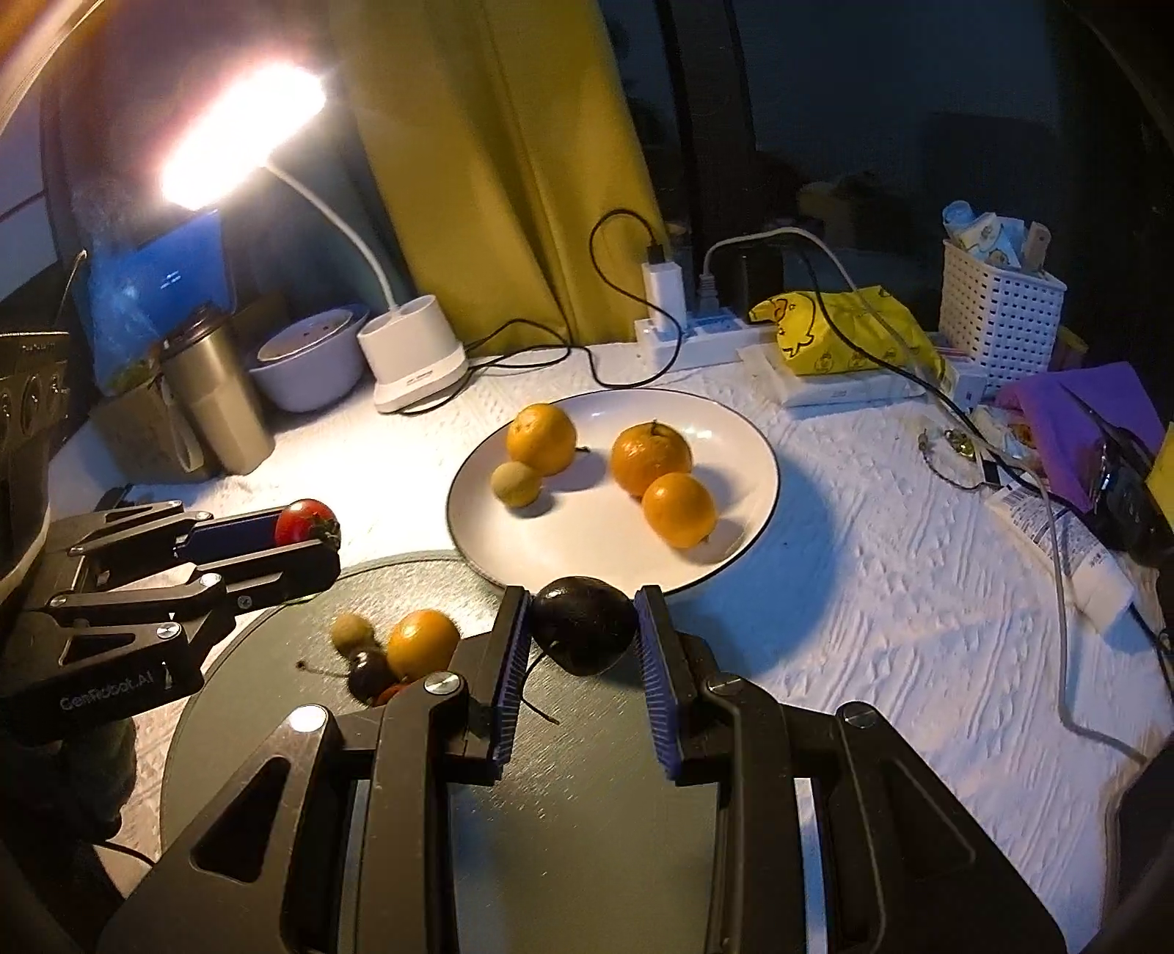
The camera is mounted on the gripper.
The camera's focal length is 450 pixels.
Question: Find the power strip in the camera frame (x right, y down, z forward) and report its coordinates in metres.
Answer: (0.114, -0.119, 0.359)

